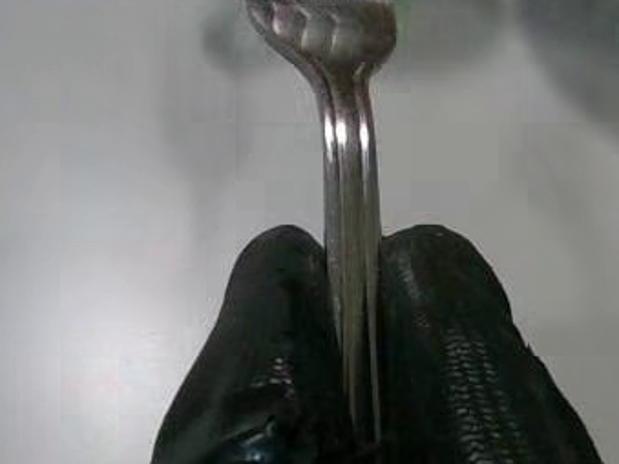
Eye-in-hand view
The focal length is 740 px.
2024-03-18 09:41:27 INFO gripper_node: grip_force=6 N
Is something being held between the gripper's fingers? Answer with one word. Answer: Yes
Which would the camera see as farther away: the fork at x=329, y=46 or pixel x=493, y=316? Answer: The fork at x=329, y=46
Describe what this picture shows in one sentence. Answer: Two black gripper fingers hold a stack of shiny silver metal utensils upright in front of a pale grey surface.
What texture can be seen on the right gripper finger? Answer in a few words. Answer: Rows of small ridges
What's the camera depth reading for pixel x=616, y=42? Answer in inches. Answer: 10.0 inches
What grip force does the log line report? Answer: The log line reports a grip force of 6 N.
